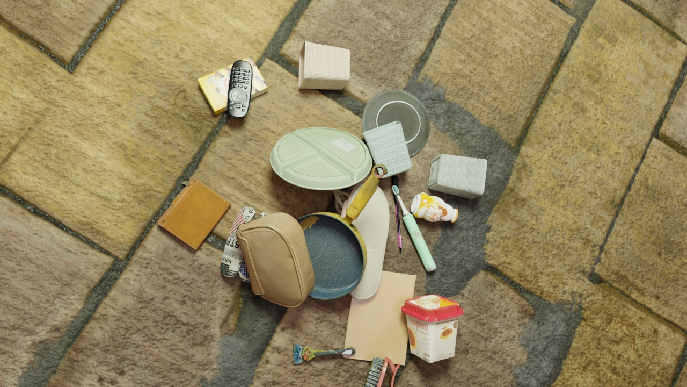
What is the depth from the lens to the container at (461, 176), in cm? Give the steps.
Opposite edges: (429, 173), (485, 180)
Real size across the view ≈ 13.7 cm
Apparent size = sqrt((485 - 429)^2 + (180 - 173)^2) = 56 px
Focal length ≈ 490 px
Distance from the camera = focal length * real size / apparent size = 490 * 13.7 / 56 = 119.9 cm
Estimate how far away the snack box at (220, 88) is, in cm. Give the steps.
Opposite edges: (204, 97), (260, 72)
Real size across the view ≈ 14.3 cm
Apparent size = sqrt((260 - 204)^2 + (97 - 72)^2) = 61 px
Distance from the camera = focal length * real size / apparent size = 490 * 14.3 / 61 = 114.9 cm
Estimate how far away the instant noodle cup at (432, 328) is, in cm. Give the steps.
Opposite edges: (431, 294), (431, 363)
Real size across the view ≈ 15.7 cm
Apparent size = 363 - 294 = 69 px
Distance from the camera = focal length * real size / apparent size = 490 * 15.7 / 69 = 111.5 cm
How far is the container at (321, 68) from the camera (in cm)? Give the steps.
Opposite edges: (299, 65), (350, 65)
Real size across the view ≈ 12.3 cm
Apparent size = 350 - 299 = 51 px
Distance from the camera = focal length * real size / apparent size = 490 * 12.3 / 51 = 118.2 cm
